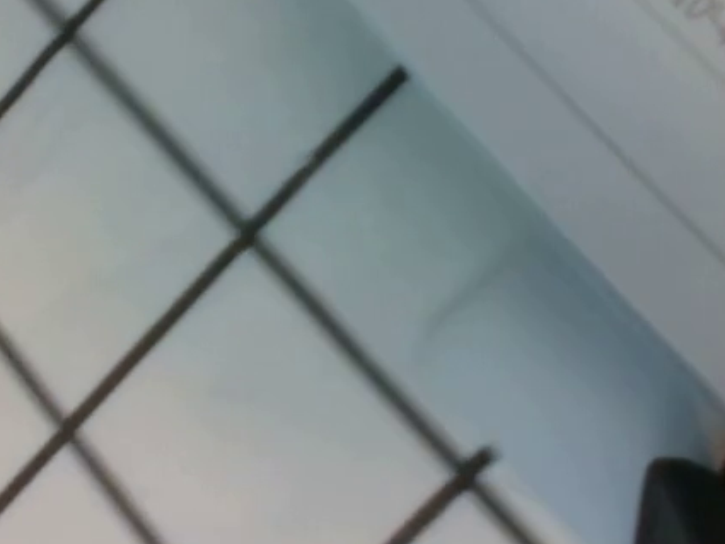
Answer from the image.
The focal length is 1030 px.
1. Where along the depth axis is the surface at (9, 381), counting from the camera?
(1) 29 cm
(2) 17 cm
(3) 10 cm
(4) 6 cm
2
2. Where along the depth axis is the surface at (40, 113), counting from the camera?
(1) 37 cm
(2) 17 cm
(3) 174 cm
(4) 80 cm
2
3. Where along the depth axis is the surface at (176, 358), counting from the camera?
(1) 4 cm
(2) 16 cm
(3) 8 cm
2
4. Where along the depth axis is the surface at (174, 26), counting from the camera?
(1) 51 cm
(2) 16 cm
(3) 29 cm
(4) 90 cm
2
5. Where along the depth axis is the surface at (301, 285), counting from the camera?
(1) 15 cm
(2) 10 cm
1
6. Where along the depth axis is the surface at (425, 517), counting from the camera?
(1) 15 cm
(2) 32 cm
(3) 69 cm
1
